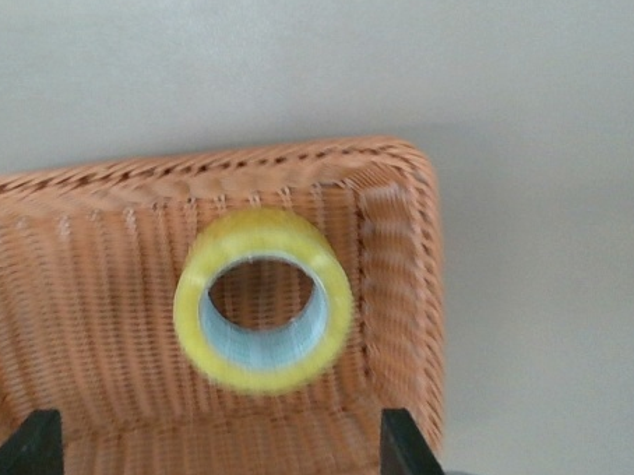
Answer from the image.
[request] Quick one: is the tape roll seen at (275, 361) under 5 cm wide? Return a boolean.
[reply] false
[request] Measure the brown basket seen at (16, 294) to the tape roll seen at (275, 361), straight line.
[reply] 18.6 cm
